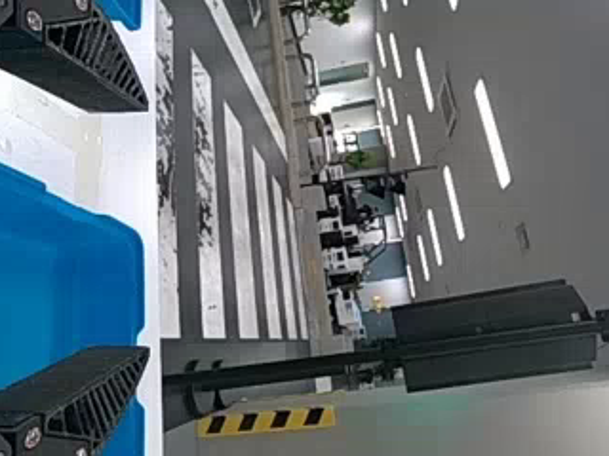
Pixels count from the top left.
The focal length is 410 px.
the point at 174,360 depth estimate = 224cm
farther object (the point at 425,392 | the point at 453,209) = The point at 453,209
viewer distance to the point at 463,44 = 503cm
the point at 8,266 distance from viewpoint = 42cm
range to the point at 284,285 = 537cm
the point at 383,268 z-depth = 914cm
